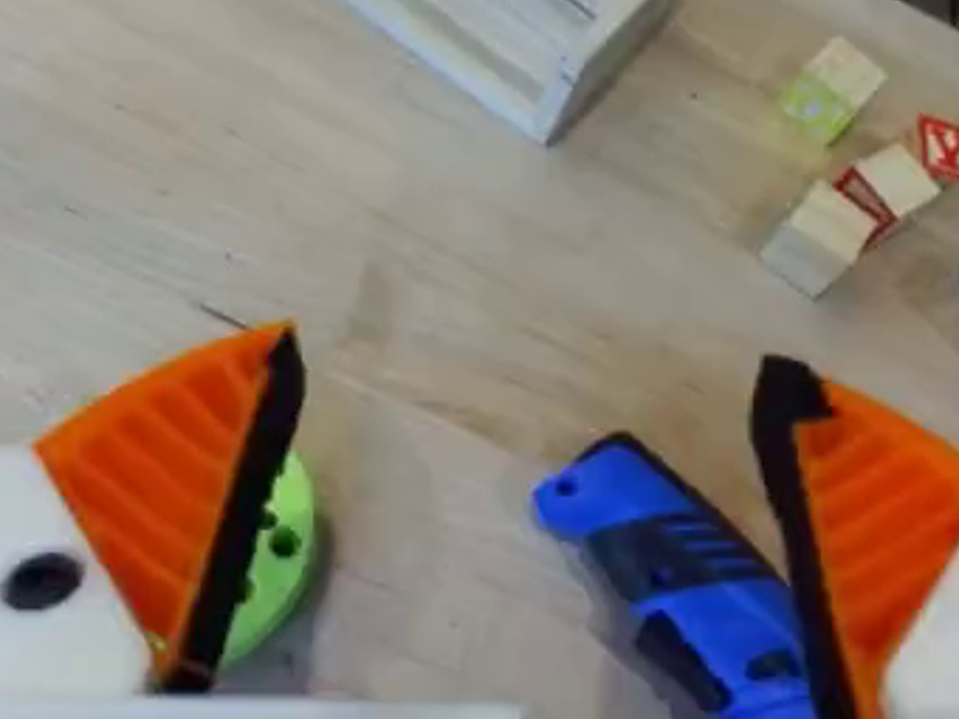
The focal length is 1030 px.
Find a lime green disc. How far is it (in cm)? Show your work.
Pixel: (283, 556)
Endpoints: (256, 647), (308, 475)
Apparent size = sqrt((308 - 256)^2 + (647 - 475)^2) = 180 px
True size: about 5.3 cm
Distance from the camera = focal length * true size / apparent size = 1030 * 5.3 / 180 = 30.3 cm
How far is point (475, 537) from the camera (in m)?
0.35
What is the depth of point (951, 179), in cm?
44.1
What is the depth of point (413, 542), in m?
0.35
